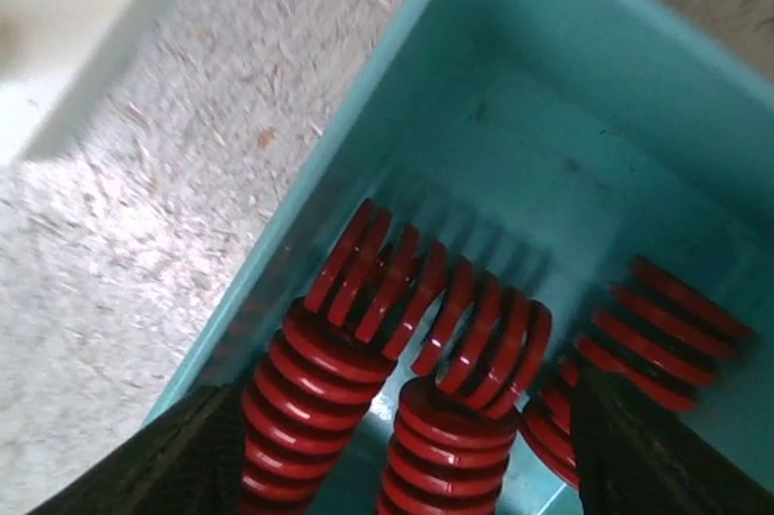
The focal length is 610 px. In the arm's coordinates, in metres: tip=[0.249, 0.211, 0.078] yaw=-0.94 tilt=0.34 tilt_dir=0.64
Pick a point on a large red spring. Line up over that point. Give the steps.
Large red spring: at (448, 454)
Where the gripper would land: (399, 322)
Error right in the image ≈ 0.011 m
Error up in the image ≈ -0.030 m
Image right, in the arm's axes = (cos(yaw), sin(yaw)) = (cos(-0.94), sin(-0.94)) = (0.590, -0.808)
Image up, in the arm's axes = (-sin(yaw), cos(yaw)) = (0.808, 0.590)
Move = error right · image right + error up · image up = 0.011 · (0.590, -0.808) + (-0.030) · (0.808, 0.590) = (-0.018, -0.027) m
Goal = tip + move = (0.249, 0.211) + (-0.018, -0.027) = (0.231, 0.184) m
Distance to move = √((-0.018)² + (-0.027)²) = 0.032 m
Lined up already (within 0.02 m)? 0.032 ≥ 0.02, so no
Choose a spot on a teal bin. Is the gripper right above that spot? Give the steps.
Teal bin: at (539, 116)
Where the gripper would land: (399, 322)
Error right in the image ≈ 0.036 m
Error up in the image ≈ 0.046 m
Image right, in the arm's axes = (cos(yaw), sin(yaw)) = (cos(-0.94), sin(-0.94)) = (0.590, -0.808)
Image up, in the arm's axes = (-sin(yaw), cos(yaw)) = (0.808, 0.590)
Move = error right · image right + error up · image up = 0.036 · (0.590, -0.808) + 0.046 · (0.808, 0.590) = (0.058, -0.002) m
Goal = tip + move = (0.249, 0.211) + (0.058, -0.002) = (0.307, 0.209) m
Distance to move = √(0.058² + (-0.002)²) = 0.058 m
Lined up (within 0.02 m)? 0.058 ≥ 0.02, so no
